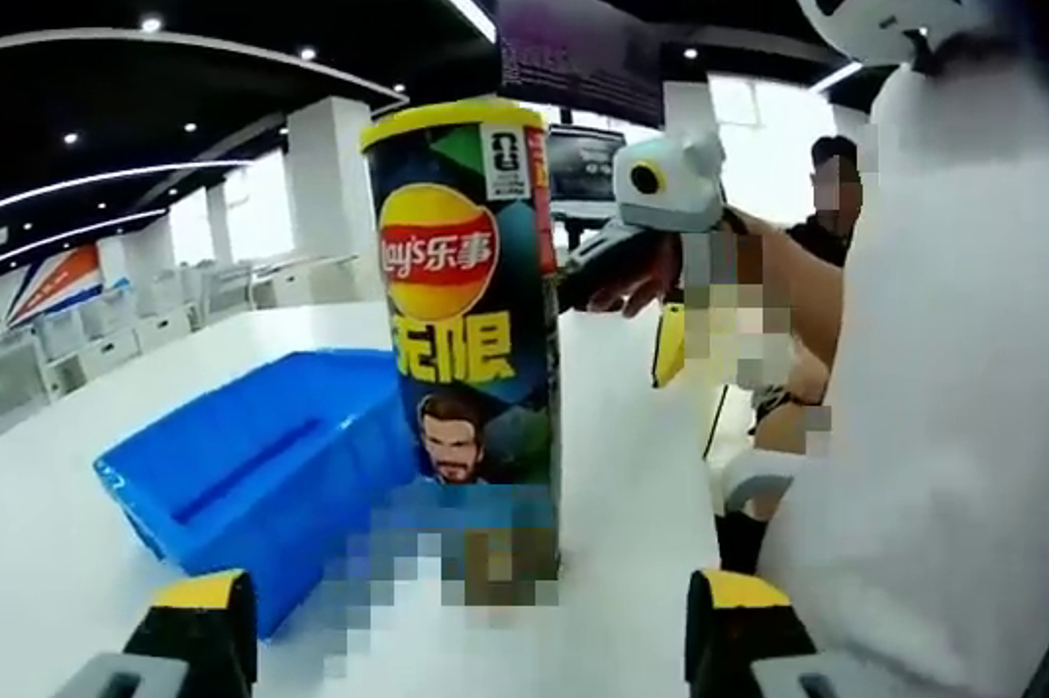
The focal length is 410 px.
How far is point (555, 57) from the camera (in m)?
0.71
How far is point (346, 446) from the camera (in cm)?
21.4
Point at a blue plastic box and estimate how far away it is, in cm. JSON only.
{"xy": [257, 467], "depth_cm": 31.4}
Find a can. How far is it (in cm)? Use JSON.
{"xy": [459, 173], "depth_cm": 11.1}
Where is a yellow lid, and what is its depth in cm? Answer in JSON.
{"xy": [467, 110], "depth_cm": 10.3}
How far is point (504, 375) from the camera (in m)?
0.14
